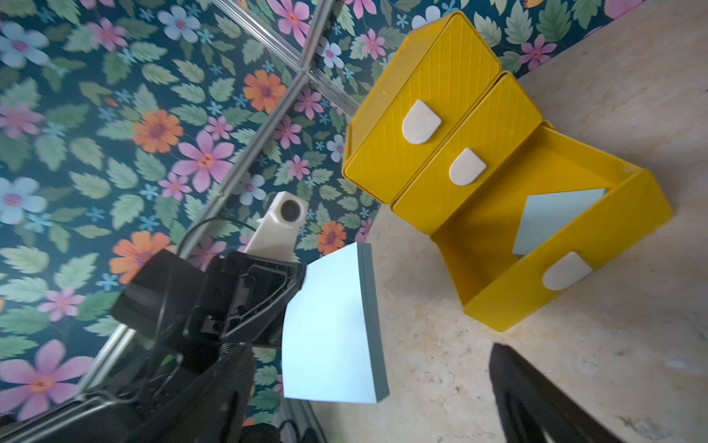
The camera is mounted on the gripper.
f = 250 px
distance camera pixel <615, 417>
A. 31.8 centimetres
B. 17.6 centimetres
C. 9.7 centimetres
B.
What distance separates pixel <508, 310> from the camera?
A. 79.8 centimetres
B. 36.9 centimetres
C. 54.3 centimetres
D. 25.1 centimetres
D.
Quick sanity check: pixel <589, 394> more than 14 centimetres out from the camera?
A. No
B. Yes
B.
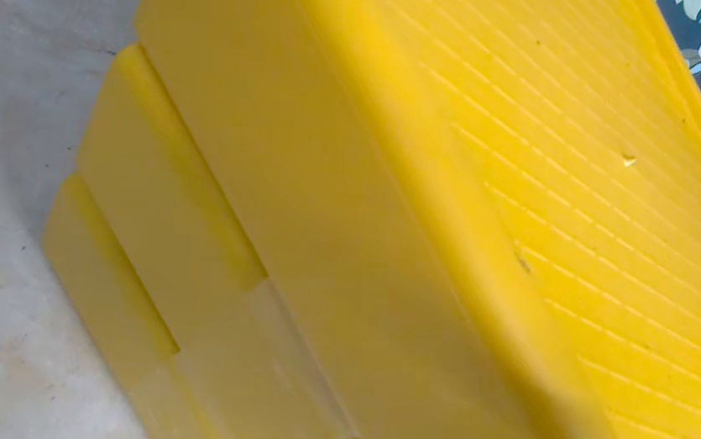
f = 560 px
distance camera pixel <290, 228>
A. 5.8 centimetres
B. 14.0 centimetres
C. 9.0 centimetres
B.
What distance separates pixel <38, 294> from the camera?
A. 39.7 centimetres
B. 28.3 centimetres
B.
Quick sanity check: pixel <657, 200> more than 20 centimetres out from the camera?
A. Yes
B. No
B.
